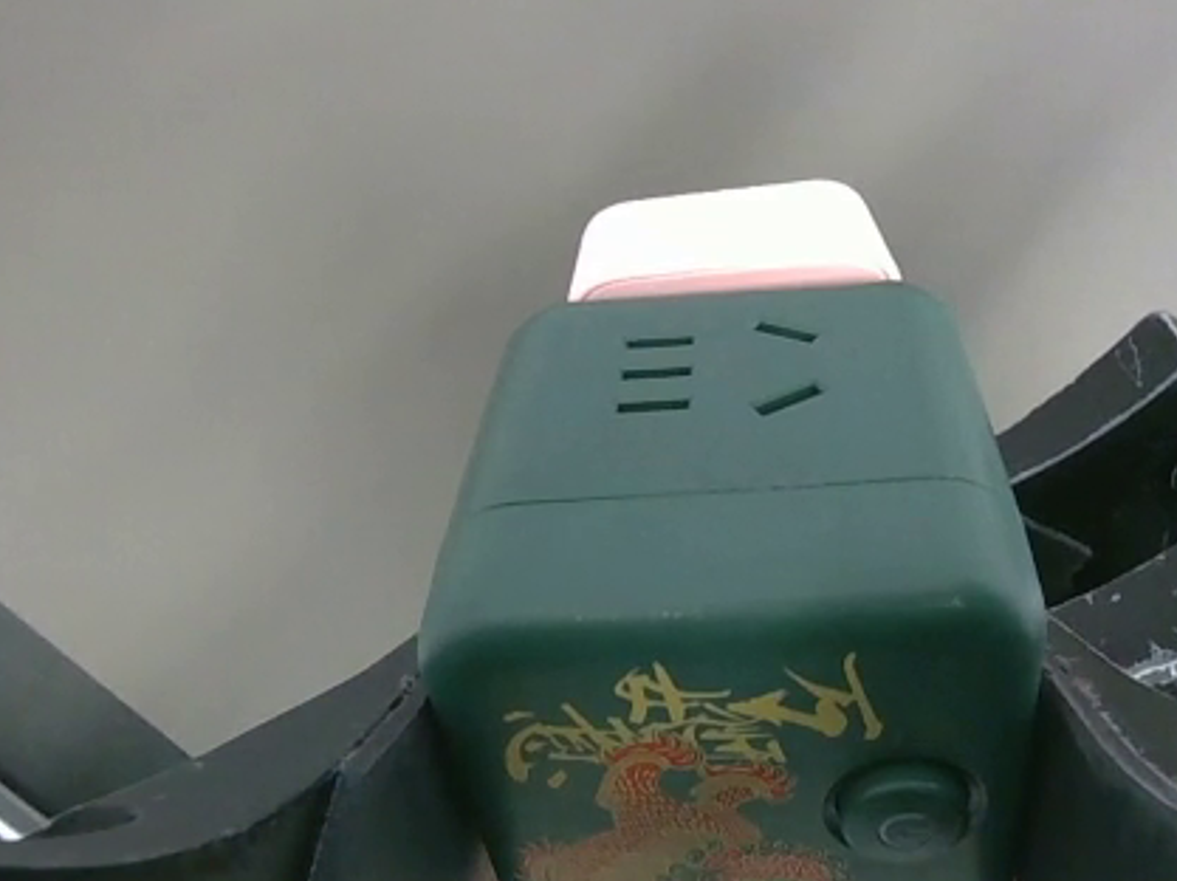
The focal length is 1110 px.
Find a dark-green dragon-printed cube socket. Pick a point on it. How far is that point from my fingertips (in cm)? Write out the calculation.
Where the fingertips would meet: pixel (749, 615), depth ≈ 14.9 cm
Dark-green dragon-printed cube socket: pixel (732, 628), depth ≈ 9.7 cm
Ahead = object depth − fingertip depth = 9.7 − 14.9 = -5.2 cm
Right of the fingertips ≈ -0.2 cm
Down from the fingertips ≈ -0.6 cm
Straight-line distance = √(ahead² + right² + down²) = √((-5.2)² + (-0.2)² + (-0.6)²) = 5.2 cm
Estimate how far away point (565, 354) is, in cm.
13.1
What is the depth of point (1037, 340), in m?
0.393
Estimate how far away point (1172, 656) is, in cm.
15.8
